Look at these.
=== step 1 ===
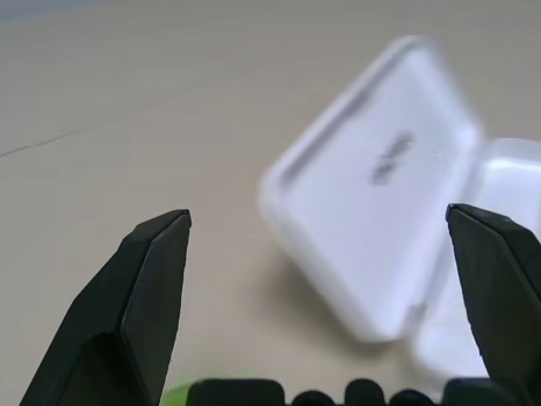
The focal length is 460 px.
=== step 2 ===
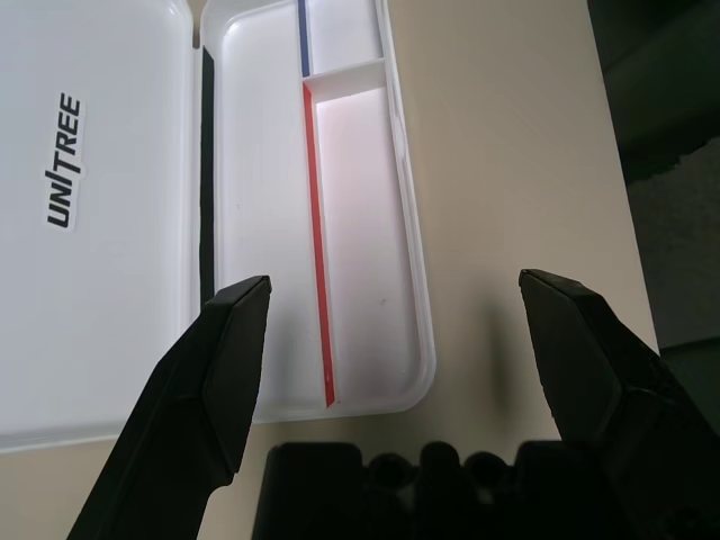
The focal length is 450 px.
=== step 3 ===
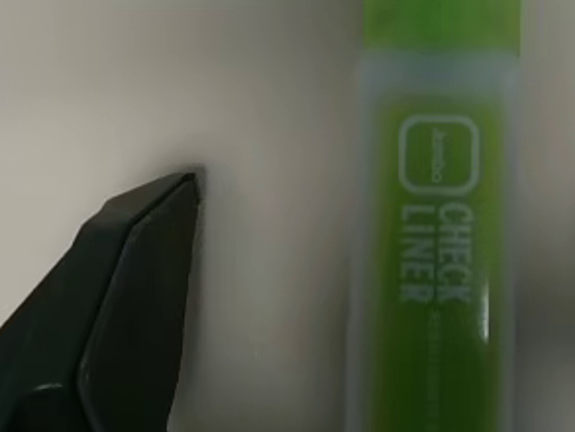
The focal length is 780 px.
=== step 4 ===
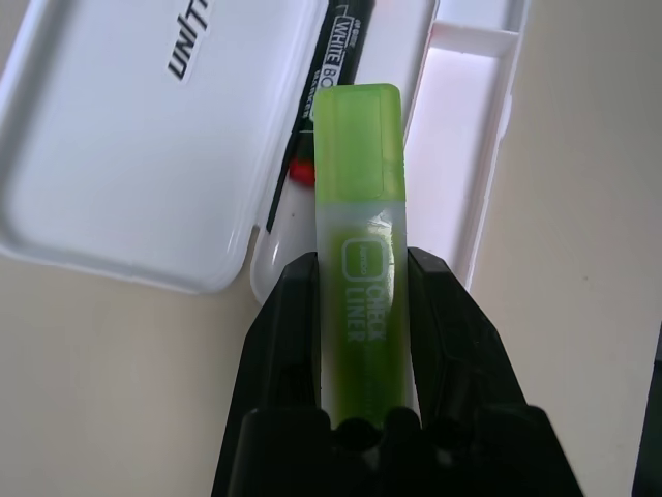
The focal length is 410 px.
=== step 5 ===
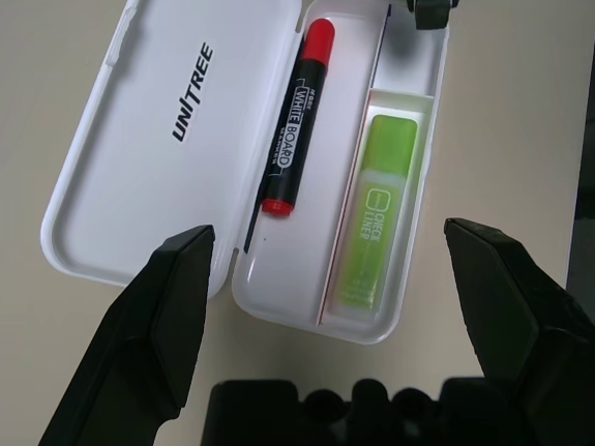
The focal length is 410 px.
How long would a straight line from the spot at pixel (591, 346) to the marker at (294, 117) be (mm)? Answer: I'd say 187 millimetres.
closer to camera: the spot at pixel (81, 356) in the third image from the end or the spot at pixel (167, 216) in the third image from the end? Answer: The nearer one is the spot at pixel (81, 356) in the third image from the end.
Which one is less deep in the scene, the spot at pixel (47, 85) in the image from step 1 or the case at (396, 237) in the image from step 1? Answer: The case at (396, 237) in the image from step 1 is closest.
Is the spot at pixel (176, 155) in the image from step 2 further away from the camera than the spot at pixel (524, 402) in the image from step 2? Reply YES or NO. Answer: YES
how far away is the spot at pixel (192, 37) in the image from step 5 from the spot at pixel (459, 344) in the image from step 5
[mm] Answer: Roughly 204 millimetres.
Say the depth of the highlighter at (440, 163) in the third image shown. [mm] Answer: Its depth is about 108 millimetres.
